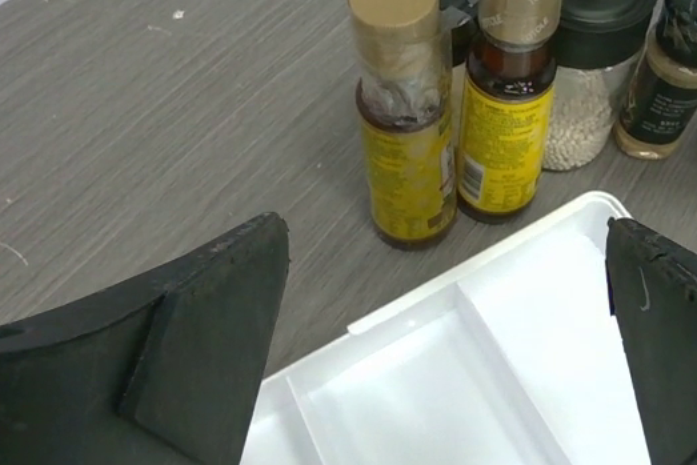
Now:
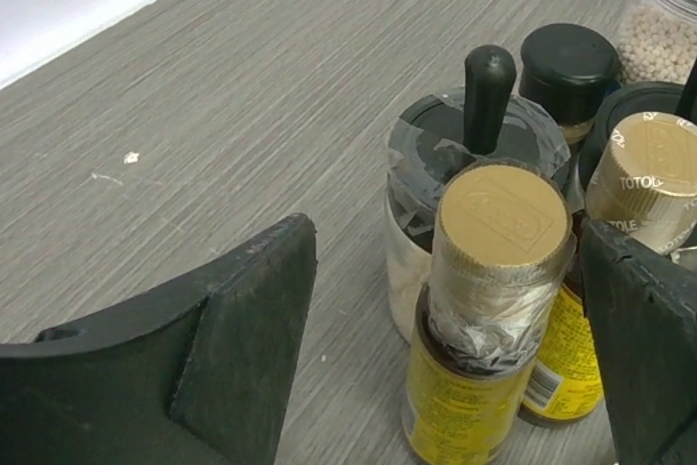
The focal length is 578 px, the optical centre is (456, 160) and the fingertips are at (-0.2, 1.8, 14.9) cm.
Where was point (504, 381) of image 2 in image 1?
[413, 137]
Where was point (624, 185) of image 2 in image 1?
out of view
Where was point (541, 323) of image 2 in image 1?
[432, 89]
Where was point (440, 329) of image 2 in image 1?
[367, 98]
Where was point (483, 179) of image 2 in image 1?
out of view
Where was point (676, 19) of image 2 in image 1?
out of view
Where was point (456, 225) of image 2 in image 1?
[358, 3]
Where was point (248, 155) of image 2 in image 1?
[271, 14]
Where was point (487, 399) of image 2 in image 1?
[404, 154]
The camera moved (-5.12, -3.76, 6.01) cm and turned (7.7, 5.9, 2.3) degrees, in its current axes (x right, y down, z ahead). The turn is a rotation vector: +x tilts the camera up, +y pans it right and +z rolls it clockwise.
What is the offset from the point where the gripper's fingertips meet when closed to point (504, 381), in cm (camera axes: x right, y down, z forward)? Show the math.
Match in image 1: (413, 137)
Lens distortion: small
Without the rotation = (413, 137) rotated by (-7.7, -5.9, -2.3) degrees = (353, 218)
Shift in y = 218 - 381 = -163 px
Pixels from centre = 218 - 160 = 58 px
Depth = (focal length · move down - pixels from centre · move ahead) / shift = (578 · (-3.76) - 58 · 6.01) / (-163) = (-2173.28 - 348.58) / (-163) = -2521.86 / (-163) = 15.5 cm
Right of the camera = (x - centre x) · depth / focal length = (504 - 456) · 15.5 / 578 = 1.3 cm
Down from the camera = (y - centre y) · depth / focal length = (381 - 160) · 15.5 / 578 = 5.9 cm
From the fingertips = (right, down, depth) - fingertips = (1.3, 5.9, 15.5) - (-0.2, 1.8, 14.9) = (1.5, 4.1, 0.6) cm
Would the fingertips close on that exact spot? no
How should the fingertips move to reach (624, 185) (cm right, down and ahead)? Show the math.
Match in image 1: out of view, so can't triangulate
Depth ≈ 13.7 cm
Right of the camera = (x - centre x) · depth / focal length = (624 - 456) · 13.7 / 578 = 4.0 cm
Down from the camera = (y - centre y) · depth / focal length = (185 - 160) · 13.7 / 578 = 0.6 cm
From the fingertips = (right, down, depth) - fingertips = (4.0, 0.6, 13.7) - (-0.2, 1.8, 14.9) = (4.2, -1.2, -1.2) cm
Would the fingertips close on that exact spot? maybe
